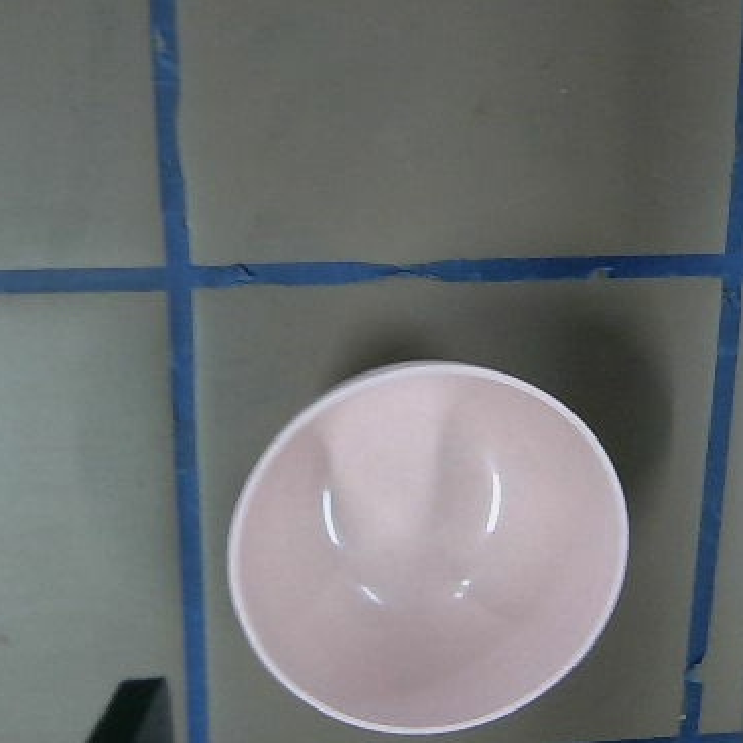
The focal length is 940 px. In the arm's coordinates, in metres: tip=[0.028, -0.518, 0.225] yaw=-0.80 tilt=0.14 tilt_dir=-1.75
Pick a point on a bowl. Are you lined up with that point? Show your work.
Bowl: at (429, 538)
Spot straight below the gripper: (366, 388)
Error right in the image ≈ 0.025 m
Error up in the image ≈ -0.068 m
Image right, in the arm's axes = (cos(yaw), sin(yaw)) = (cos(-0.80), sin(-0.80)) = (0.697, -0.717)
Image up, in the arm's axes = (-sin(yaw), cos(yaw)) = (0.717, 0.697)
Move = error right · image right + error up · image up = 0.025 · (0.697, -0.717) + (-0.068) · (0.717, 0.697) = (-0.031, -0.065) m
Target = tip + move = (0.028, -0.518) + (-0.031, -0.065) = (-0.003, -0.583) m
Length of the move = √((-0.031)² + (-0.065)²) = 0.072 m
Lined up (within 0.02 m)? 0.072 ≥ 0.02, so no
